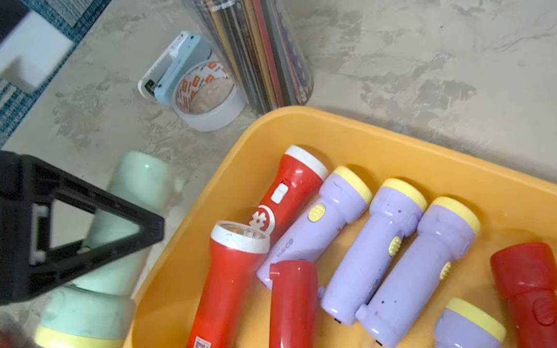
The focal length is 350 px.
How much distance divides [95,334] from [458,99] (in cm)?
37.2

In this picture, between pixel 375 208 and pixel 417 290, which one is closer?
pixel 417 290

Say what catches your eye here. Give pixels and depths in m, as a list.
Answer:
- tape roll (205, 98): 0.513 m

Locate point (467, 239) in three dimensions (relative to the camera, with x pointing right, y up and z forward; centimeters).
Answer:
(15.0, -4.8, 24.9)

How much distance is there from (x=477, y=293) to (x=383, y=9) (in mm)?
365

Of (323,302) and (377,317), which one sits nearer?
(377,317)

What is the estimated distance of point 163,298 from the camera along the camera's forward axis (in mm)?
313

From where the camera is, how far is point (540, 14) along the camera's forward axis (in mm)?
375

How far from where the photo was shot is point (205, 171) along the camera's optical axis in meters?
0.448

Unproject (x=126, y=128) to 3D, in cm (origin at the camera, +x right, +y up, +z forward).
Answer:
(-19.6, 5.2, 54.1)

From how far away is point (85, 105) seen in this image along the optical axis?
1.977ft

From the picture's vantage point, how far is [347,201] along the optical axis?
0.306m

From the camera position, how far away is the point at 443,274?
250mm

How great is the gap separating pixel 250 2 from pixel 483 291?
31.4 cm

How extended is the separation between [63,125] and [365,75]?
44.3cm

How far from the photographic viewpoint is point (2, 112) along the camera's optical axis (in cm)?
68.9

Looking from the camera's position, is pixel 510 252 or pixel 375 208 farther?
pixel 375 208

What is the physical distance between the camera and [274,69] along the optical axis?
0.398m
